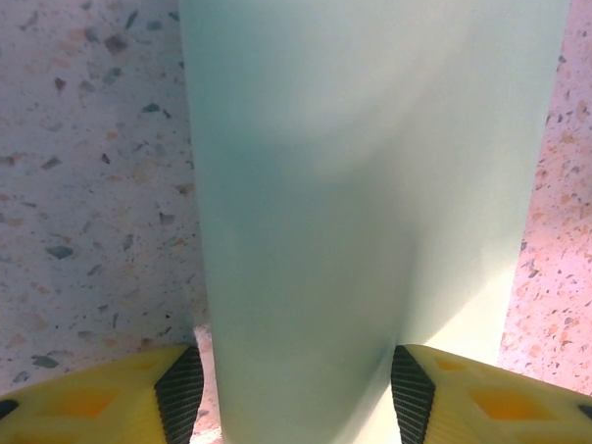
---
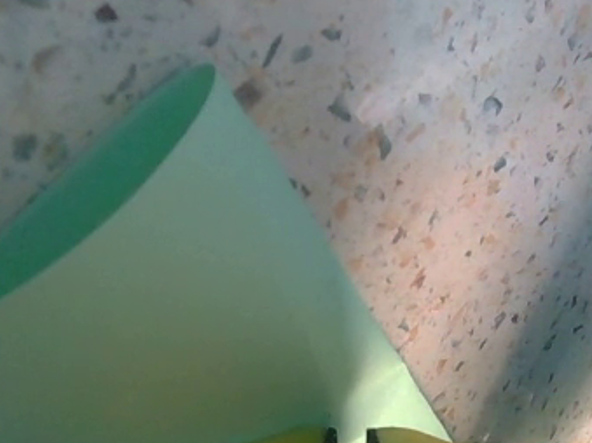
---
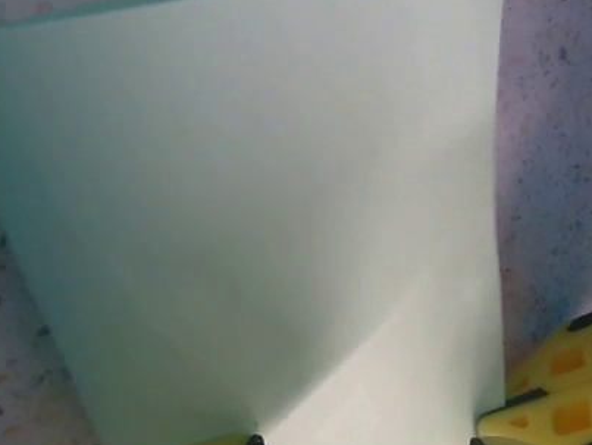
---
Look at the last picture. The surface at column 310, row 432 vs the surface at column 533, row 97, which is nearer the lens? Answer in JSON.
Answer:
{"estimate": "surface at column 310, row 432"}
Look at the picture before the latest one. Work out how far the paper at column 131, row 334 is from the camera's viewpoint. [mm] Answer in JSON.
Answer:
{"estimate_mm": 64}
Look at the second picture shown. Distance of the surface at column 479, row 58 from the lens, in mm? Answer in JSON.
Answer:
{"estimate_mm": 86}
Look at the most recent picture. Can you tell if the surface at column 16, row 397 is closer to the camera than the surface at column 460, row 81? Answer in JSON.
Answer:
{"estimate": true}
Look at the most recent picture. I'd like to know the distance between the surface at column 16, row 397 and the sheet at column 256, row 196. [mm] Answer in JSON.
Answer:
{"estimate_mm": 48}
